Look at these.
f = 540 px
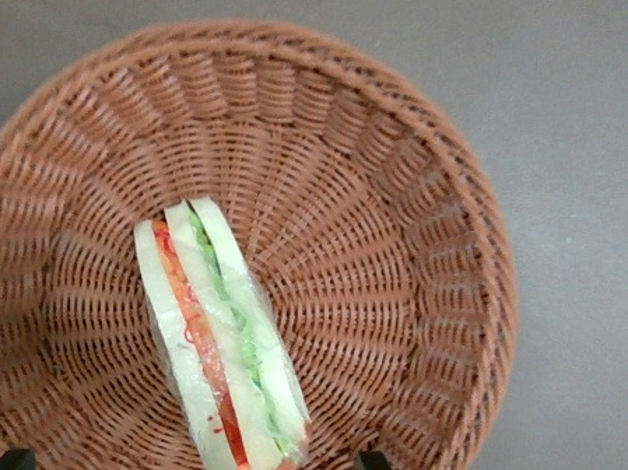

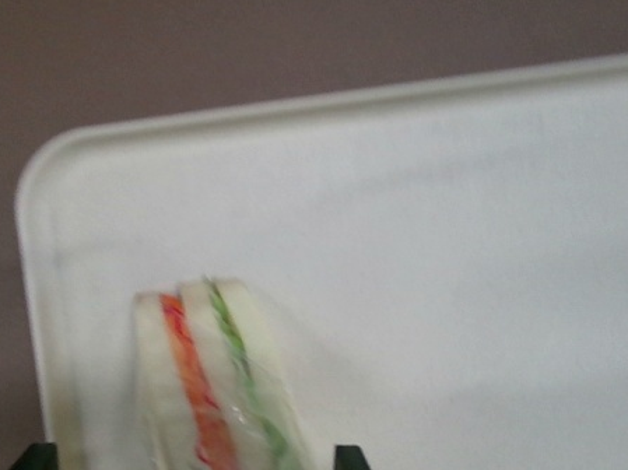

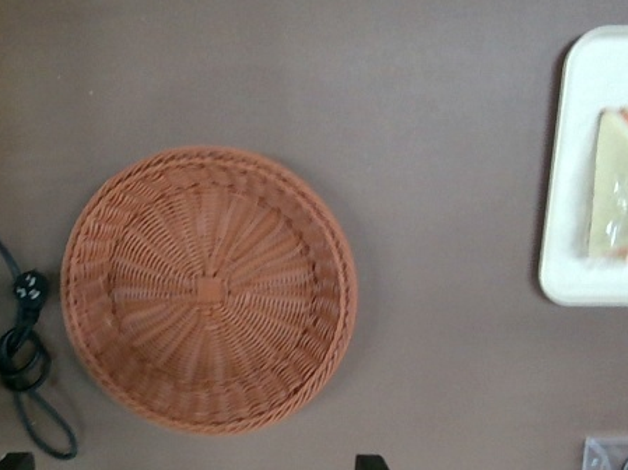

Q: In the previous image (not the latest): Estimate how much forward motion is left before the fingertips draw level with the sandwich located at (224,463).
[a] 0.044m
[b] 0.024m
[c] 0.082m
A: b
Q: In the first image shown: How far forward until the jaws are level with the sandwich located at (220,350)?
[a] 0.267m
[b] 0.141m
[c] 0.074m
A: c
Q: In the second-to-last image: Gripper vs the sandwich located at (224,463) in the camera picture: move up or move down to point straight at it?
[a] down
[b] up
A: a
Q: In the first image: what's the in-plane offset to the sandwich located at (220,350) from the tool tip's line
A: right 0.004m, up 0.013m
